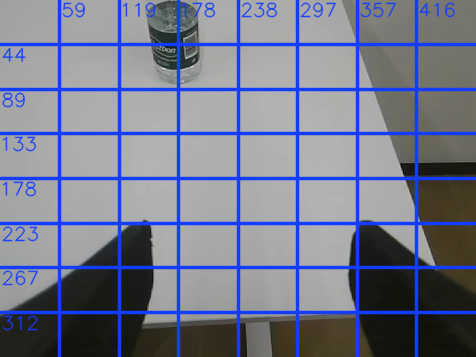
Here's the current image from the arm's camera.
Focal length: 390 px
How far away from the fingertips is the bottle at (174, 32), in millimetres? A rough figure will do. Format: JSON {"answer_mm": 339}
